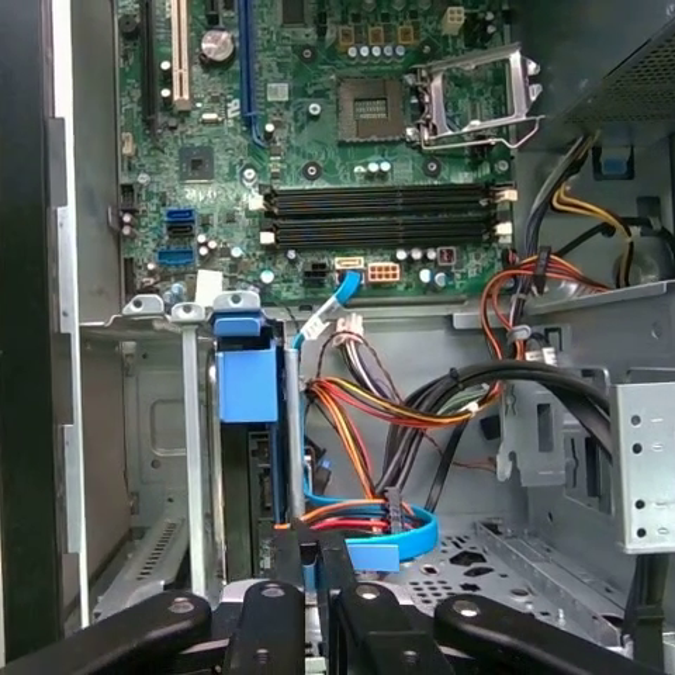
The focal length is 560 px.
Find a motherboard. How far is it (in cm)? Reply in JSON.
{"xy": [279, 172], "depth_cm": 35.6}
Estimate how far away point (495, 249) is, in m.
0.354
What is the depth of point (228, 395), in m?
0.208
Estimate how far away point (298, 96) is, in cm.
35.8
